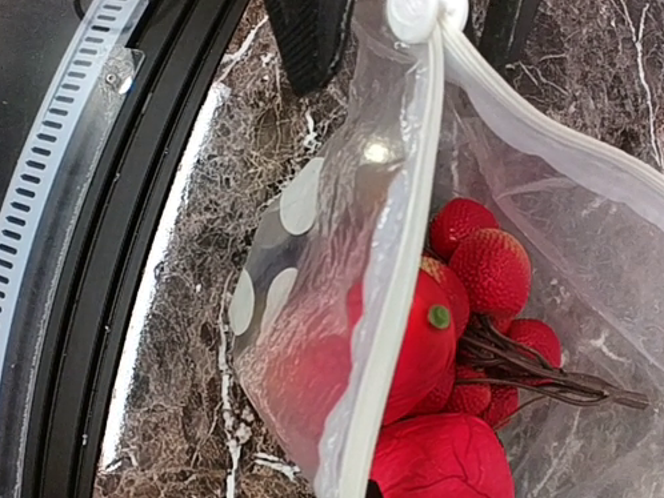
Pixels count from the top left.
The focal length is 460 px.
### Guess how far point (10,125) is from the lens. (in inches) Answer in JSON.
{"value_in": 11.4}

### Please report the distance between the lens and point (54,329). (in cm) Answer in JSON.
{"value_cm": 28.1}

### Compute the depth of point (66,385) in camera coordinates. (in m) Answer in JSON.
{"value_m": 0.277}

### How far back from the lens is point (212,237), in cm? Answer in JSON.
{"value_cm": 30.6}

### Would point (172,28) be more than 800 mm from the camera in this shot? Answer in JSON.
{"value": false}

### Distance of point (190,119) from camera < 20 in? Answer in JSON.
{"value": true}

